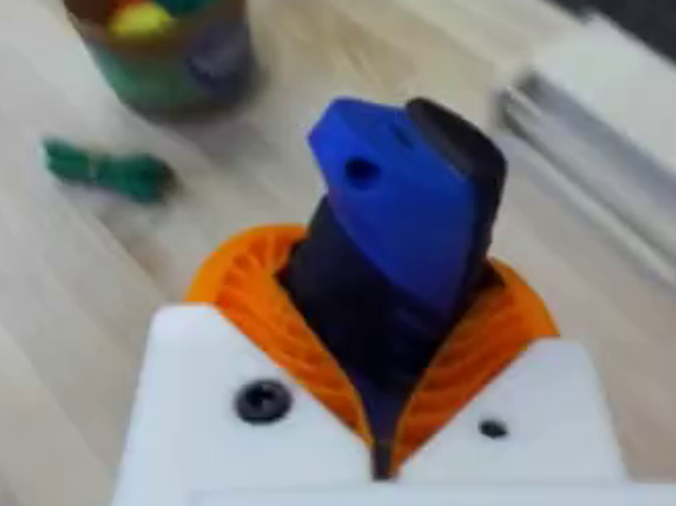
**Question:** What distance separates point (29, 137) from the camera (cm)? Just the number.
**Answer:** 61.4

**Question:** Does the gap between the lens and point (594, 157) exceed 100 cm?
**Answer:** No.

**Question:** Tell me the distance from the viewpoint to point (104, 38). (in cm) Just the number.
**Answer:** 52.7

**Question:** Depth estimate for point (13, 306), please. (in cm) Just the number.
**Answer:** 52.9

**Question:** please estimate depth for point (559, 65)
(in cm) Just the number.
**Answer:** 52.9

